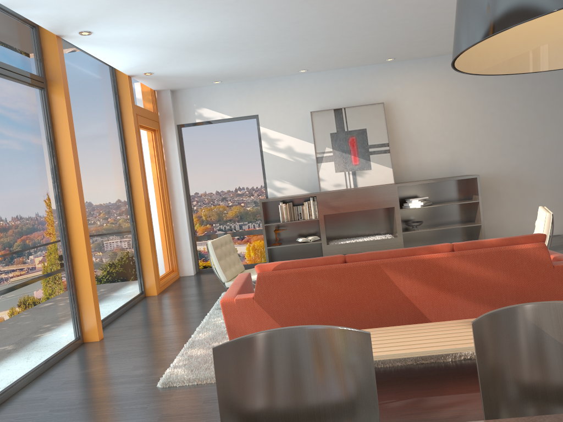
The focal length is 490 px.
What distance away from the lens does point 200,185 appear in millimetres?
8408

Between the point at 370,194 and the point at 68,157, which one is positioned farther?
the point at 370,194

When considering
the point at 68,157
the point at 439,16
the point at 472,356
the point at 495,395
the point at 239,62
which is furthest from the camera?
the point at 239,62

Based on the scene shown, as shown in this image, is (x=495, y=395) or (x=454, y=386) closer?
(x=495, y=395)

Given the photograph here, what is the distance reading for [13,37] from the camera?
4.48 metres

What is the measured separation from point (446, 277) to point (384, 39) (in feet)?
13.7

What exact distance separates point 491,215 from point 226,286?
4.88 metres

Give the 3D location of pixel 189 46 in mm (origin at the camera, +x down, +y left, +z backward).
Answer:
(-1915, 1096, -5839)

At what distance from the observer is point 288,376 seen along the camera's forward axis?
61.2 inches

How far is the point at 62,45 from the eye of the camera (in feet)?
17.8

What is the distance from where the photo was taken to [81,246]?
501 centimetres

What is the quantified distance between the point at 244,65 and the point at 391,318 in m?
4.77

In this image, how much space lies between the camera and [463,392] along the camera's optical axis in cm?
303

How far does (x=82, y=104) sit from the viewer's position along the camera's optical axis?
5.74 meters

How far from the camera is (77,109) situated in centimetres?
560

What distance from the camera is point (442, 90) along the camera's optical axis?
8.02 m

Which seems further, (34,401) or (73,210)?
(73,210)

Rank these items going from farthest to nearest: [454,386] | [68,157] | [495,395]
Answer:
[68,157]
[454,386]
[495,395]

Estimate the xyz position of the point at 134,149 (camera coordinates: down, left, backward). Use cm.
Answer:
(-81, 207, -690)

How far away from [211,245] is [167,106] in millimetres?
3489

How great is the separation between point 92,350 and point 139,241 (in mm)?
2405

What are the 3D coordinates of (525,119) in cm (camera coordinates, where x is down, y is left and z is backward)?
(-143, -399, -798)

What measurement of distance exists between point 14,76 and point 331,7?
312 cm
